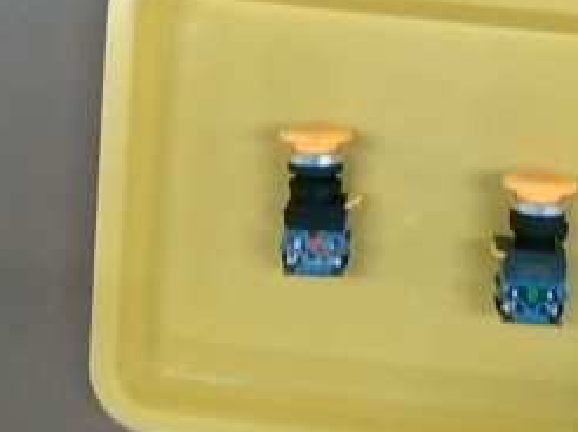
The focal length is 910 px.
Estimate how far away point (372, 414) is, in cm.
51.3
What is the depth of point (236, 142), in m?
0.502
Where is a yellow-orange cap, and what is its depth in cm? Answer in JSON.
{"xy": [541, 186], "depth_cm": 46.4}
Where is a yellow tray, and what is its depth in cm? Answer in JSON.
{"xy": [468, 78], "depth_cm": 48.9}
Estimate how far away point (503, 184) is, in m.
0.473
